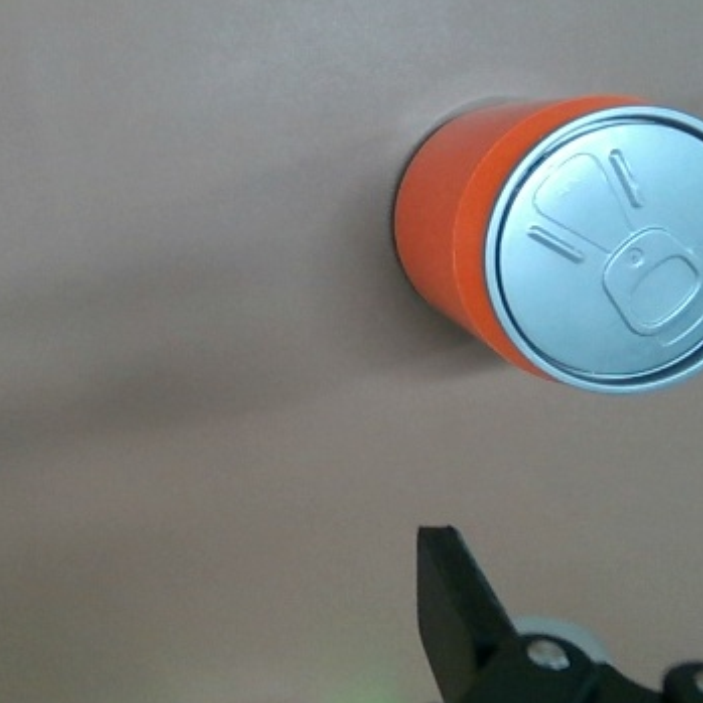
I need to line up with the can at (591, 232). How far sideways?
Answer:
Around 20.8 cm right.
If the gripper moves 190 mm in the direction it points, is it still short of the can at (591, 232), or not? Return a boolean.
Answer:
True
